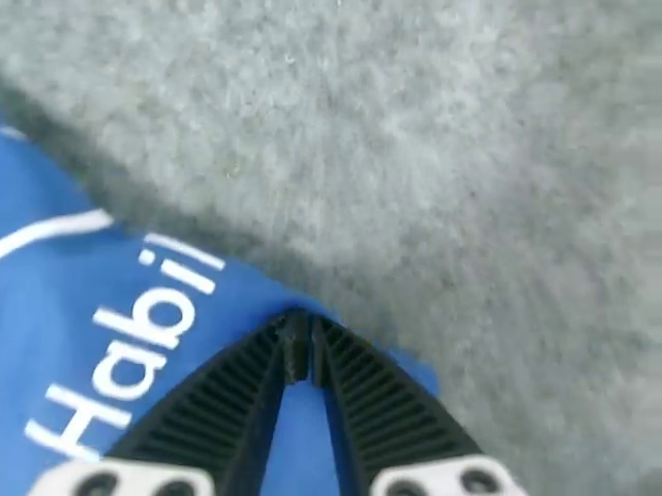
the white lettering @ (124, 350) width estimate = 13 millimeters.
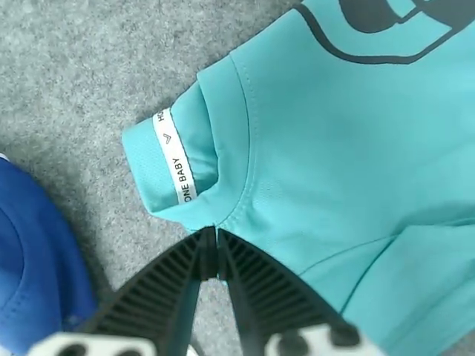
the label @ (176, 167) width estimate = 10 millimeters.
